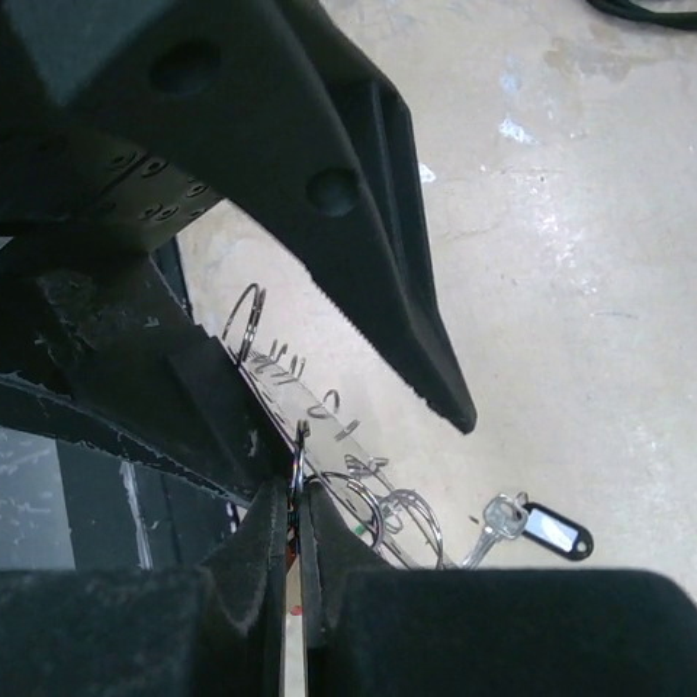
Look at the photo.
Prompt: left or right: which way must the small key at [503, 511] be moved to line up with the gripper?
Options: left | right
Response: left

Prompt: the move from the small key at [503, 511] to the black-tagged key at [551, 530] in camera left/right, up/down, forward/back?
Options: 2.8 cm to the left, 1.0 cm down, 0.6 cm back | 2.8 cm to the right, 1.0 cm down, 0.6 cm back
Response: 2.8 cm to the right, 1.0 cm down, 0.6 cm back

